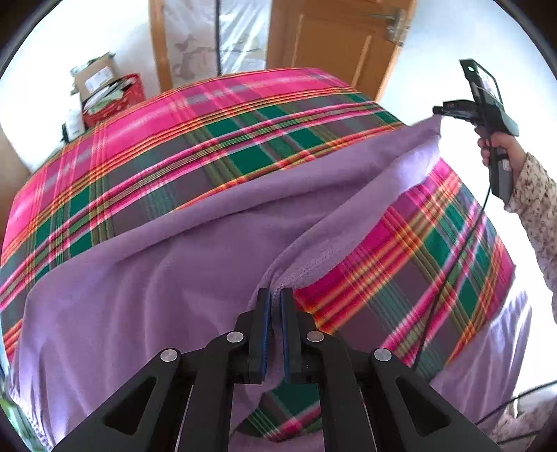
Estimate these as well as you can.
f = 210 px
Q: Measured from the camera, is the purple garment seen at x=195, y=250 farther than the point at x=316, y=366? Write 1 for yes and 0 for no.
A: 1
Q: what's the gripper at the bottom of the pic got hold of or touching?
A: its jaws look to be pinching a fold of the purple cloth.
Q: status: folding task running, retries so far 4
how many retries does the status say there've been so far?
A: it says 4 retries so far.
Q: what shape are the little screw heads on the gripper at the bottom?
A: they're round.
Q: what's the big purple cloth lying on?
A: it's lying on a plaid-covered table.
